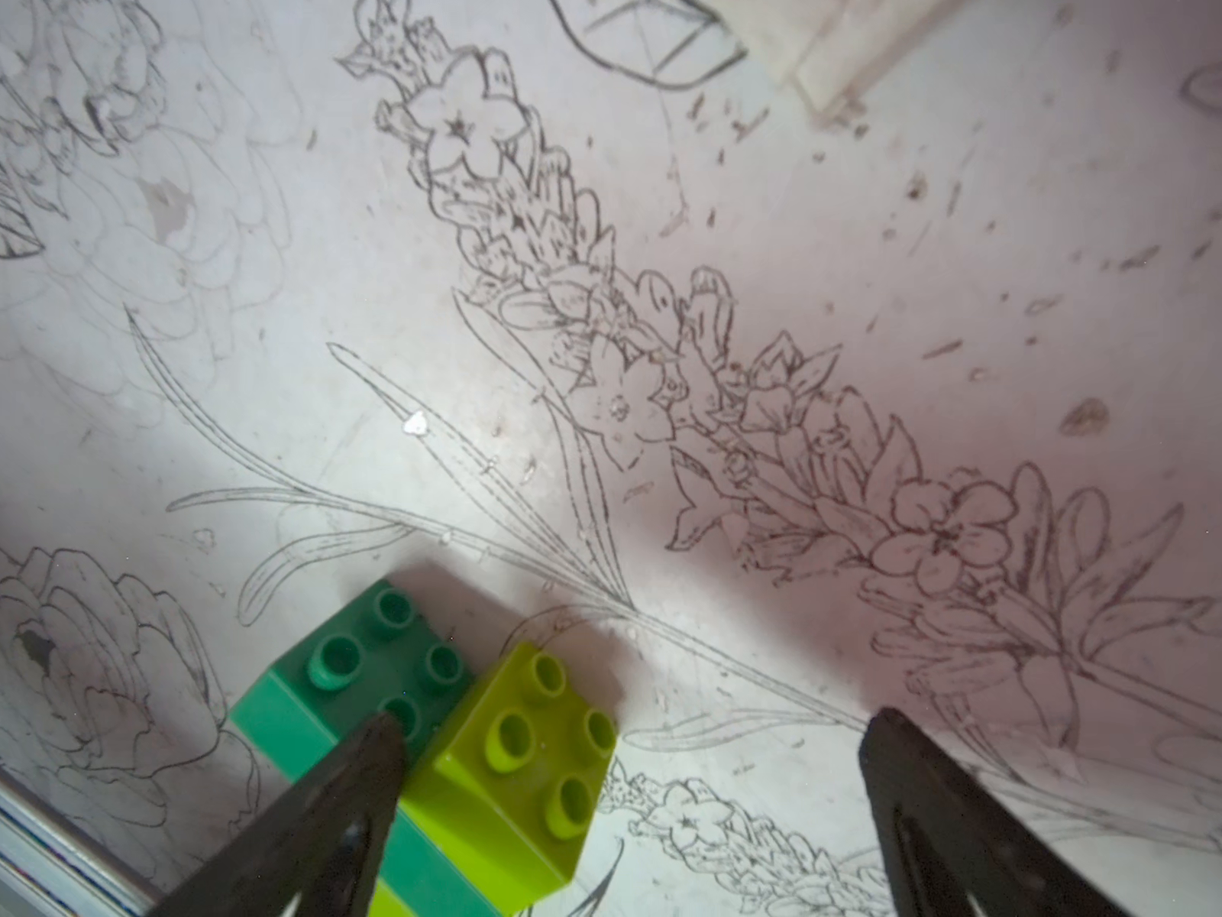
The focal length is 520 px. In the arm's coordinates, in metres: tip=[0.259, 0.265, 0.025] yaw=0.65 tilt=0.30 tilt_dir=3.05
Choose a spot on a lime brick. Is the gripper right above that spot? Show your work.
Lime brick: at (500, 794)
Spot straight below the gripper: (655, 673)
Gap right in the image ≈ -0.023 m
Gap up in the image ≈ -0.007 m
Image right, in the arm's axes = (cos(yaw), sin(yaw)) = (cos(0.65), sin(0.65)) = (0.796, 0.605)
Image up, in the arm's axes = (-sin(yaw), cos(yaw)) = (-0.605, 0.796)
Move = gap right × image right + gap up × image up = -0.023 × (0.796, 0.605) + (-0.007) × (-0.605, 0.796) = (-0.014, -0.019) m
New position = tip + move = (0.259, 0.265) + (-0.014, -0.019) = (0.245, 0.246) m
Distance to move = √((-0.014)² + (-0.019)²) = 0.024 m
Lined up (within 0.02 m)? 0.024 ≥ 0.02, so no
